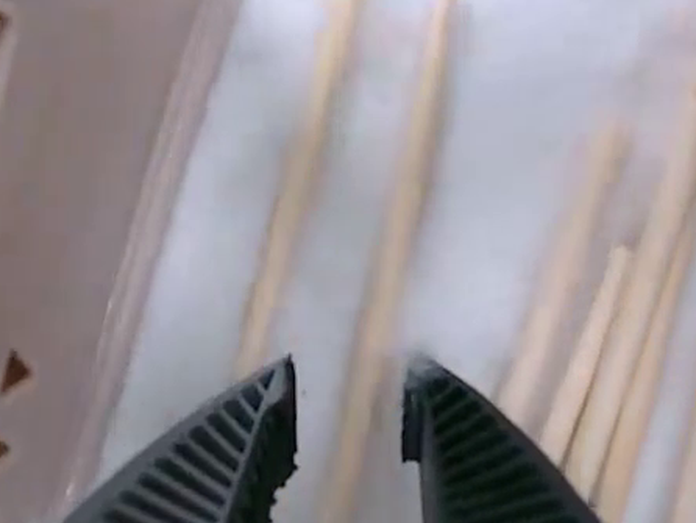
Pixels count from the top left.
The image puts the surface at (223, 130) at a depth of 5.8 inches.
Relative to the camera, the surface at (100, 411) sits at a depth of 6.5 inches.
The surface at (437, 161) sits 5.5 inches from the camera.
